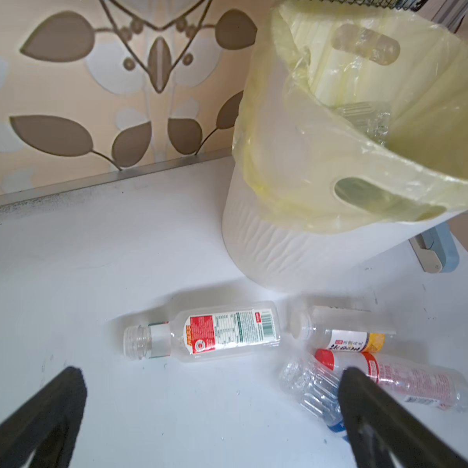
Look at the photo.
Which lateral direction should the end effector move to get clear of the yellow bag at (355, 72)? Left.
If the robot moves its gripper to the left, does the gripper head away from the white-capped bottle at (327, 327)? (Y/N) Y.
